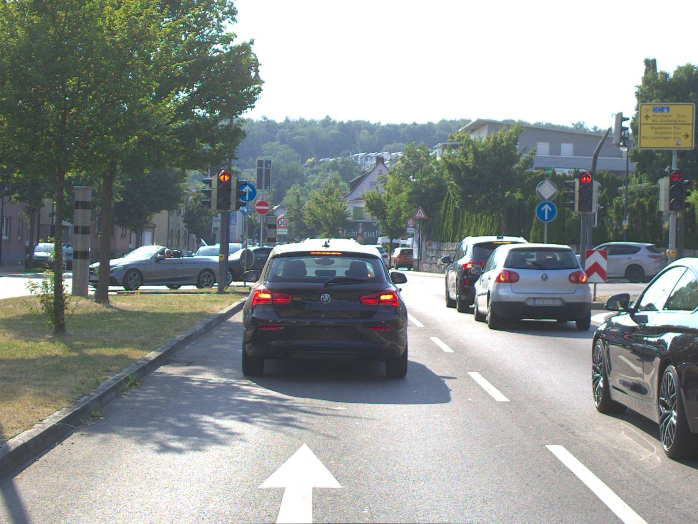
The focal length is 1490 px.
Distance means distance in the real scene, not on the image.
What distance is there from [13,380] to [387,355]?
388 centimetres

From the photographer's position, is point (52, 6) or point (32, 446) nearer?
point (32, 446)

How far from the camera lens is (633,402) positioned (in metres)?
13.1

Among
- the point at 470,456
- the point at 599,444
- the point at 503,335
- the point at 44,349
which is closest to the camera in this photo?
the point at 470,456

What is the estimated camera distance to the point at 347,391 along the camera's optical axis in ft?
48.1

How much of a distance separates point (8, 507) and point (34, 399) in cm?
380

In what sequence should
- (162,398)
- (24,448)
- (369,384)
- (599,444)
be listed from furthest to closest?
(369,384) > (162,398) > (599,444) > (24,448)

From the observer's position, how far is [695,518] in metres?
8.14

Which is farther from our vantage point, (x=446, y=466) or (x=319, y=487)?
(x=446, y=466)

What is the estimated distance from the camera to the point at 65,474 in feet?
30.9

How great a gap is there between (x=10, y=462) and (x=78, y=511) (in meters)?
1.11

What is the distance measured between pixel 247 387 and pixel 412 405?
2153 millimetres

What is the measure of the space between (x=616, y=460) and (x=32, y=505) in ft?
13.6

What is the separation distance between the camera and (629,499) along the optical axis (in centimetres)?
885

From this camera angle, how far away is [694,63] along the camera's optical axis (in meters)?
68.7

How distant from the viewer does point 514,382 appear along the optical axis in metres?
15.9

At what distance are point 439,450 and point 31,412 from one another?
3.09 meters

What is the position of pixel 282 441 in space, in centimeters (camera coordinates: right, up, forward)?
(-49, -131, 1102)

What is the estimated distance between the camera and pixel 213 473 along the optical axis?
9492 mm

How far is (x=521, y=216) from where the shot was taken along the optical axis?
257ft

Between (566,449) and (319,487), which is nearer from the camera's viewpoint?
(319,487)

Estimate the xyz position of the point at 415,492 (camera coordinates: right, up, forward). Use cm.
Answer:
(40, -137, 898)

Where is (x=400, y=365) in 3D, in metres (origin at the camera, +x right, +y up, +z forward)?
(0.54, -1.08, 15.81)
